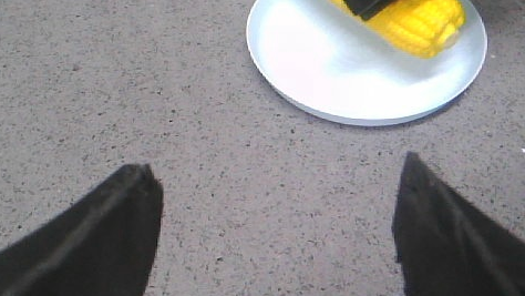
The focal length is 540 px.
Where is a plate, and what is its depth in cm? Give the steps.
Pixel: (323, 60)
Opposite edges: (248, 46), (485, 54)
Apparent span = √((485 - 248)² + (54 - 46)²) = 237 px
Actual span ≈ 17.6 cm
Distance = focal length × actual span / apparent span = 540 × 17.6 / 237 = 40.1 cm
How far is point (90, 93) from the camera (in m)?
0.41
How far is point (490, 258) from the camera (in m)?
0.08
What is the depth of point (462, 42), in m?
0.42
